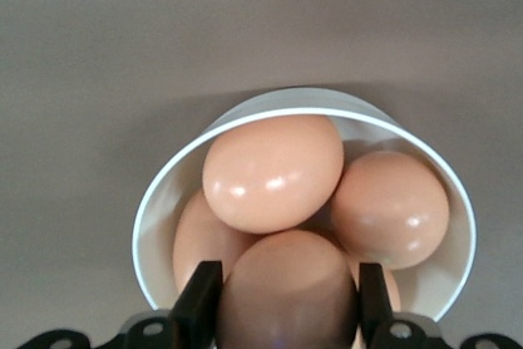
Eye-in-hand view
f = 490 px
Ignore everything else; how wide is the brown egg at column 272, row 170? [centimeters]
roughly 4.8cm

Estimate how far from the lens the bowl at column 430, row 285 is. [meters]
roughly 0.187m

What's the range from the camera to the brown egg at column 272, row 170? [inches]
roughly 6.0in

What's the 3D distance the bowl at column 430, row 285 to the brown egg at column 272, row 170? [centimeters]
roughly 8.3cm

